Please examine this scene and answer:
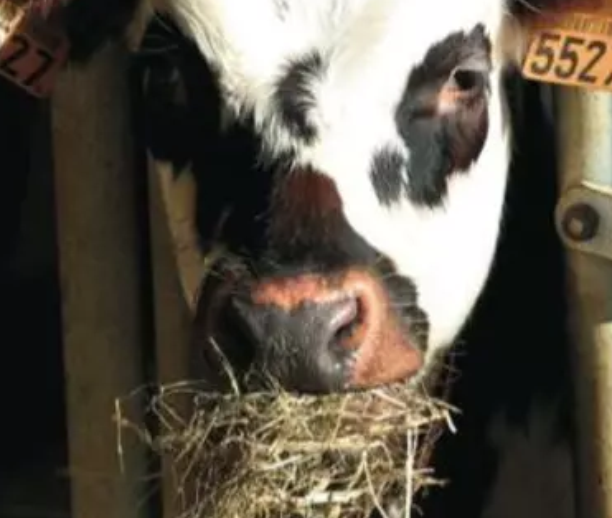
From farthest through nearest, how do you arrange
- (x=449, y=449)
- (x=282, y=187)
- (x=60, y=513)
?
1. (x=60, y=513)
2. (x=449, y=449)
3. (x=282, y=187)

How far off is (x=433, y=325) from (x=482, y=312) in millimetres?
239

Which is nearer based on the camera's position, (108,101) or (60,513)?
(108,101)

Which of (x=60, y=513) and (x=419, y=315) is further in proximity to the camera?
(x=60, y=513)

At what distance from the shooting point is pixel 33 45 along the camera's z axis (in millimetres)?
2393

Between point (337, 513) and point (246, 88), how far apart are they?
1.41 feet

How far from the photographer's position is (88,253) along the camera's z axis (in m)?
2.34

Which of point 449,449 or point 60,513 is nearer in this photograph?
point 449,449

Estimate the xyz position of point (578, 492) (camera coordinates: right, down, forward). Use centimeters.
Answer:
(27, 23, 220)

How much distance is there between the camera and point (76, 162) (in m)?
2.35

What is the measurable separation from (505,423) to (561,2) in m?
0.52

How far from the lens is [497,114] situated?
2.37m

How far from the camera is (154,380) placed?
7.86 feet

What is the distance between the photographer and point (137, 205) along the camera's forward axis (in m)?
2.37

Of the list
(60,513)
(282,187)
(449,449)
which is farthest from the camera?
(60,513)

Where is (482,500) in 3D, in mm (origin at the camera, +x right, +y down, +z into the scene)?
(205, 281, 2569)

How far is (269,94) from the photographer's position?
7.19 ft

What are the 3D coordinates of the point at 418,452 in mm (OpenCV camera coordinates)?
(119, 206, 2353)

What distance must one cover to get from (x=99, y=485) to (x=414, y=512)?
0.38 meters

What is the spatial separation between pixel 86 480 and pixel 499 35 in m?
0.65

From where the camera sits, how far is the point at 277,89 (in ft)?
7.18

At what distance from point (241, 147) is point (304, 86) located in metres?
0.09

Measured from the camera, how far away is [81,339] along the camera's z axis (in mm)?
2350
